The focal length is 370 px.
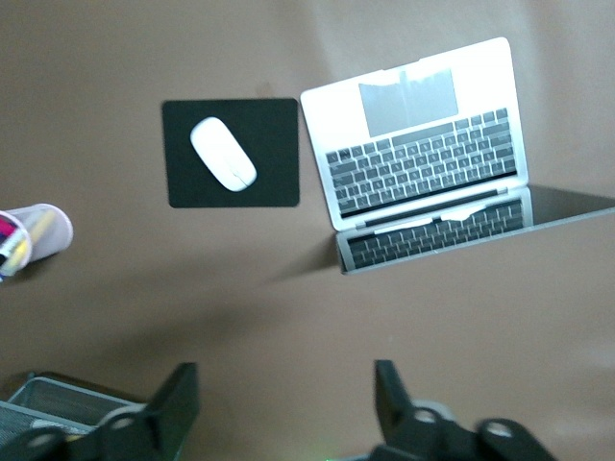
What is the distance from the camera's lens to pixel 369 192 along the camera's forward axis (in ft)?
1.855

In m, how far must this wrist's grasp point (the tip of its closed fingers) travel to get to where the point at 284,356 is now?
0.484

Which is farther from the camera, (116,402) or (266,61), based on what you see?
(116,402)

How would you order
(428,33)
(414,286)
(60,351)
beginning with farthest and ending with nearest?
(60,351) > (414,286) > (428,33)

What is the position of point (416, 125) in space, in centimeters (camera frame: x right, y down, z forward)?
(15.6, -16.0, 54.5)

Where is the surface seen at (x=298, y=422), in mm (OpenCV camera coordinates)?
(-21, 329, 649)

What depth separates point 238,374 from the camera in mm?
634

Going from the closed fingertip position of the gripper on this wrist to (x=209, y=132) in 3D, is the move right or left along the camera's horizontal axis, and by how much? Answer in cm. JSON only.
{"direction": "left", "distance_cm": 13.5}

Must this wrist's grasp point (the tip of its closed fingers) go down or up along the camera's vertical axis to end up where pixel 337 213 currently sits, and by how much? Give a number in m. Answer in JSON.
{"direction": "up", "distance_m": 0.094}

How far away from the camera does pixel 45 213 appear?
556 mm

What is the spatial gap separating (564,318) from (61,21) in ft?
2.932

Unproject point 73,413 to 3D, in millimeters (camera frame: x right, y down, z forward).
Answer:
(-398, 301, 620)

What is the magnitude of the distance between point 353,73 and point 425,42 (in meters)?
0.110

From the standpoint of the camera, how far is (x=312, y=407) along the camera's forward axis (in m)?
0.643

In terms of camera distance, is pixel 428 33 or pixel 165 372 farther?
pixel 165 372

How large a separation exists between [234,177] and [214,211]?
0.068 metres

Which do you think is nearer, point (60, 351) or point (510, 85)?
point (510, 85)

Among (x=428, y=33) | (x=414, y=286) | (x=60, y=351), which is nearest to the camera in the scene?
(x=428, y=33)

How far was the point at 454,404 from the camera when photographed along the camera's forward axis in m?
0.636

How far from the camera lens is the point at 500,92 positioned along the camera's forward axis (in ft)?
1.753

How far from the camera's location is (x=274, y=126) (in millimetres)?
553

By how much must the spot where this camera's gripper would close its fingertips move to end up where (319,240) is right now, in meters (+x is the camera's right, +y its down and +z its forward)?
(0.024, -0.053, 0.422)

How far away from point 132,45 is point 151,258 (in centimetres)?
32.0

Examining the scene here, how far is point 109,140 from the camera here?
56.3 cm

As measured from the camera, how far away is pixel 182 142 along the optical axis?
1.839ft

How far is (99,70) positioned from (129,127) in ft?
0.292

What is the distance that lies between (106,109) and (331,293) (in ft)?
1.458
